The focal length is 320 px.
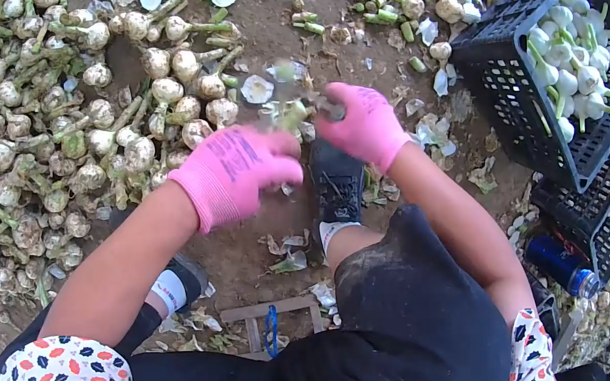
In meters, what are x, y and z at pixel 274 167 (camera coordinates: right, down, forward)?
(-0.028, -0.021, 0.288)

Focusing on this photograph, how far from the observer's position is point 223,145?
0.28 meters

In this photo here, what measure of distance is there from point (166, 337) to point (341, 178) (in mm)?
617

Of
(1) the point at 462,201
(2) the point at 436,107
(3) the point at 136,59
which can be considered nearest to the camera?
(1) the point at 462,201

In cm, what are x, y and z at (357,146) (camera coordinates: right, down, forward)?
(6.1, -5.0, 35.9)

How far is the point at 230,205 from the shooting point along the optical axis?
27.9 centimetres

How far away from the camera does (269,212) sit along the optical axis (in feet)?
1.96

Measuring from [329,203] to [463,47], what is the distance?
36.1 centimetres

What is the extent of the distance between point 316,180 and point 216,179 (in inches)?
11.08

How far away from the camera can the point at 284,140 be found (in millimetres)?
293

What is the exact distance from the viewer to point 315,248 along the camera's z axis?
0.63m

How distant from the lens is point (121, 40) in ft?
1.47

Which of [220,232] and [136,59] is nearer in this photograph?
[136,59]

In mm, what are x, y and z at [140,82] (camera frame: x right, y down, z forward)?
(-286, -194, 483)

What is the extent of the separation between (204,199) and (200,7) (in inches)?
14.77

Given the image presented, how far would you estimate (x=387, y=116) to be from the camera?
1.186 feet

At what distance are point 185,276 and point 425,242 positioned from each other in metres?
0.47

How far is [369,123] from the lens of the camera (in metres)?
0.35

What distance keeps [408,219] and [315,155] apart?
28.0cm

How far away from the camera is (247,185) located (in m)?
0.28

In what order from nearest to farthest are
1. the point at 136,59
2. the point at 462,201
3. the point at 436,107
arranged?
the point at 462,201, the point at 136,59, the point at 436,107

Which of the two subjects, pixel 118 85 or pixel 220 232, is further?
pixel 220 232
